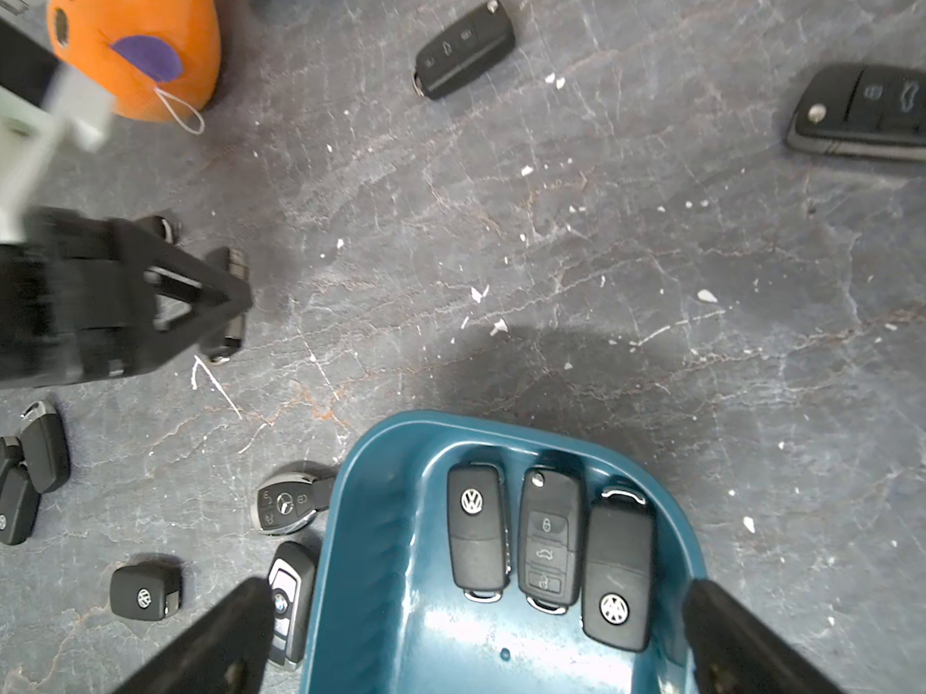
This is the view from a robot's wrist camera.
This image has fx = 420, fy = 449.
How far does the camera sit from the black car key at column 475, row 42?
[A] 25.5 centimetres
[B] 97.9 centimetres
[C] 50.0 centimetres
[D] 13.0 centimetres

[A]

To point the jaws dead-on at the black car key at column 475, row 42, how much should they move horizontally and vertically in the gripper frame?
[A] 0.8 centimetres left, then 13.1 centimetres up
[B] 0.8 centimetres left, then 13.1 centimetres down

[A]

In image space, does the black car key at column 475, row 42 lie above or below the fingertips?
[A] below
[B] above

[B]

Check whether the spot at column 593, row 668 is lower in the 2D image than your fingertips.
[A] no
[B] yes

[B]

